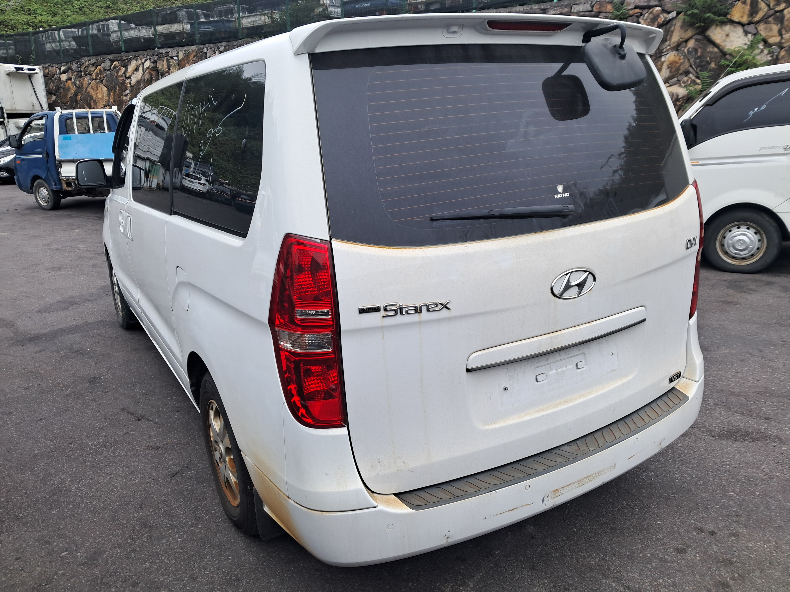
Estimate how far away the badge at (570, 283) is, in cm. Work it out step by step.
Opposite edges: (550, 290), (594, 277)
Physical span ≈ 14.0 cm
Apparent span = sqrt((594 - 550)^2 + (290 - 277)^2) = 46 px
Focal length ≈ 620 px
Depth = focal length * physical span / apparent span = 620 * 14.0 / 46 = 188.7 cm
